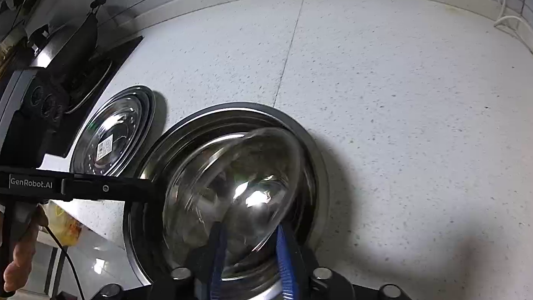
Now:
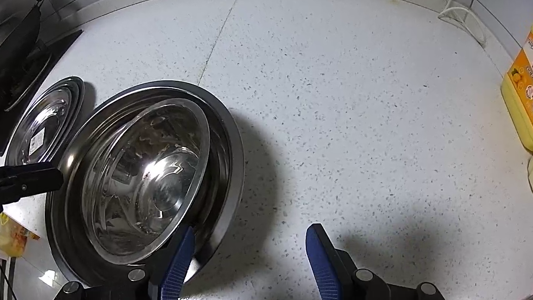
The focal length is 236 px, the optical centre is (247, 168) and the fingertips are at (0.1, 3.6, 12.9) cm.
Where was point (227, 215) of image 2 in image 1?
[313, 240]
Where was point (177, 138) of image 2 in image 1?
[267, 166]
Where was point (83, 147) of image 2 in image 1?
[163, 160]
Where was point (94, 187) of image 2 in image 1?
[178, 202]
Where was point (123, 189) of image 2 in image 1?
[209, 208]
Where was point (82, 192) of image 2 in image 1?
[164, 204]
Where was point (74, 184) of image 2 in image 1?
[154, 195]
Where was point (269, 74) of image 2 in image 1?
[343, 94]
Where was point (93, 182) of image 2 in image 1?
[177, 197]
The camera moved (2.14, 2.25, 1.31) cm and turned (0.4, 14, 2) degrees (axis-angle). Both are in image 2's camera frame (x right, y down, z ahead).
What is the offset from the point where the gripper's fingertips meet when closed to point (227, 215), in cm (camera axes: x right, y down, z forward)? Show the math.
In image 1: (313, 240)
Lens distortion: too large to triangulate
Estimated depth: about 14.5 cm
Right of the camera = (x - centre x) * depth / focal length = (227 - 247) * 14.5 / 236 = -1.2 cm
Down from the camera = (y - centre y) * depth / focal length = (215 - 168) * 14.5 / 236 = 2.9 cm
Offset = (right, down, depth) - fingertips = (-1.2, 2.9, 14.5) - (0.1, 3.6, 12.9) = (-1.3, -0.7, 1.6) cm
Would the fingertips close on that exact spot? no
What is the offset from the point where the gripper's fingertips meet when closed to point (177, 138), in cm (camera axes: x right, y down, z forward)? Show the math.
In image 1: (267, 166)
Lens distortion: too large to triangulate
Estimated depth: about 19.8 cm
Right of the camera: about -6.0 cm
Down from the camera: about -2.6 cm
Offset = (right, down, depth) - fingertips = (-6.0, -2.6, 19.8) - (0.1, 3.6, 12.9) = (-6.1, -6.2, 6.9) cm
Would the fingertips close on that exact spot? no
